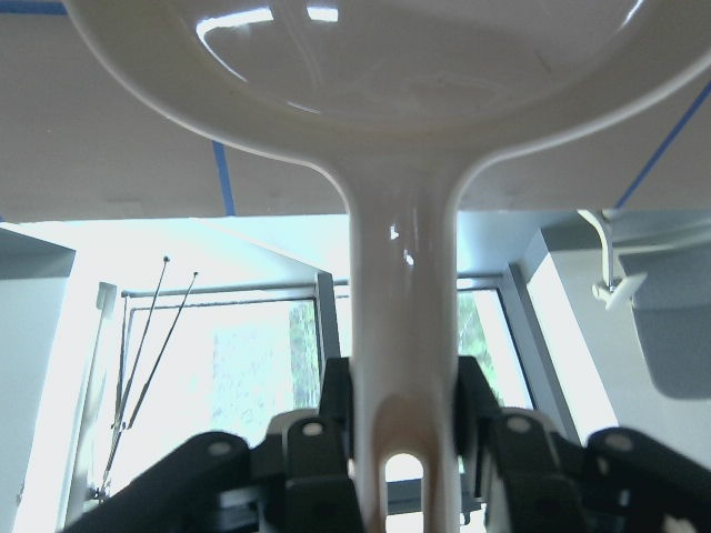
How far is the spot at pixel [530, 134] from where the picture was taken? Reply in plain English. The depth is 5.9 in.
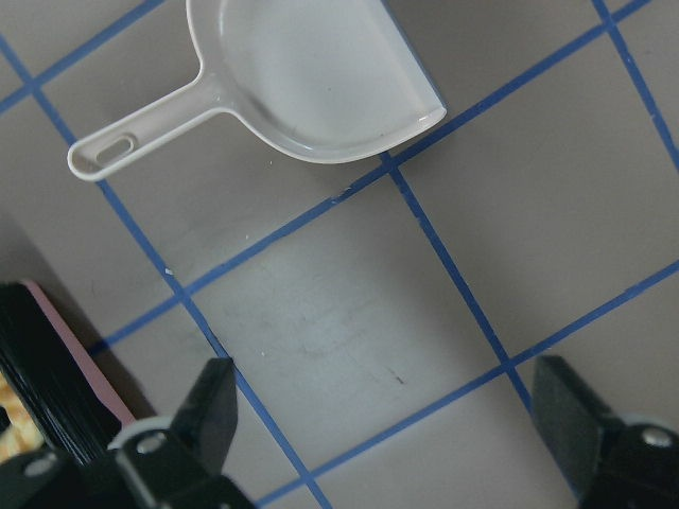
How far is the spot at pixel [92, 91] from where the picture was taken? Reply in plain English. The depth is 17.8 in.
